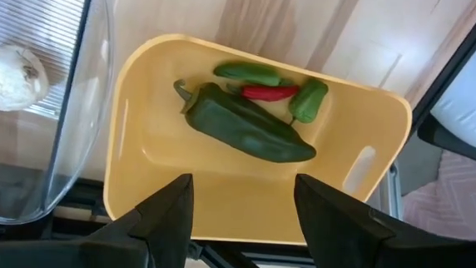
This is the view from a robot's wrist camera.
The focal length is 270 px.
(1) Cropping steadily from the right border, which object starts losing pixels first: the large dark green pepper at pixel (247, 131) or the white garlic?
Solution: The large dark green pepper.
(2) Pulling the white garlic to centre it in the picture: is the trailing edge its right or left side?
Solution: Left.
